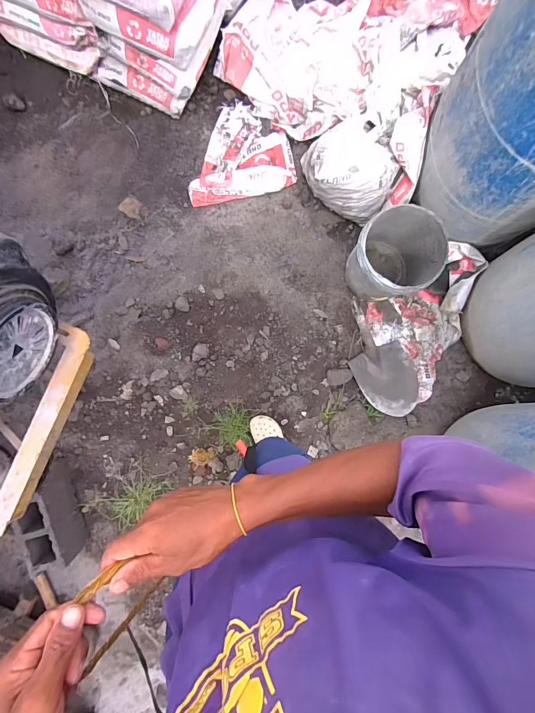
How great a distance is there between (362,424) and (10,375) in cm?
110.8

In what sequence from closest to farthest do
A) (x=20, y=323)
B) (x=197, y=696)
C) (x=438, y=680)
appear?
(x=438, y=680) < (x=197, y=696) < (x=20, y=323)

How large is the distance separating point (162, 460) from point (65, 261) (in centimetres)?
85.6

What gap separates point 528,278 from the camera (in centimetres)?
102.3

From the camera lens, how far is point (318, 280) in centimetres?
146.1

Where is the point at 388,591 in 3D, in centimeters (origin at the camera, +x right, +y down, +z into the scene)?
(7.6, 14.8, 22.2)

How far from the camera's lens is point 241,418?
138.4 centimetres

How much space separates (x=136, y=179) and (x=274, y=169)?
57.1 cm

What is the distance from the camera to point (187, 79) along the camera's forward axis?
127.0cm

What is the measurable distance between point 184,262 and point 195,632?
4.290 feet

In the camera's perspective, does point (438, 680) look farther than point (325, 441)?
No

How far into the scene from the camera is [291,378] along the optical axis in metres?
1.413

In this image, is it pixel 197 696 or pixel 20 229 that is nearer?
pixel 197 696

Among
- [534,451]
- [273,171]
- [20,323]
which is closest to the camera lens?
[20,323]

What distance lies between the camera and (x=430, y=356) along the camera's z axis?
1.442 m

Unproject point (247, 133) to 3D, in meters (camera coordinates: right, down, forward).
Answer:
(-0.082, -0.931, 1.468)

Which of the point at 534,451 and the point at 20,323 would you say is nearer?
the point at 20,323

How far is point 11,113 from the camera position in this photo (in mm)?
1394

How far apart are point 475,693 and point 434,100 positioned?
4.875ft

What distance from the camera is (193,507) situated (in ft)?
1.135

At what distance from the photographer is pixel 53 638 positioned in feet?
0.985

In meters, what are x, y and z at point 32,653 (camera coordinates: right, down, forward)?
(-0.198, 0.250, 0.295)

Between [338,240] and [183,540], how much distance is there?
137.1 centimetres
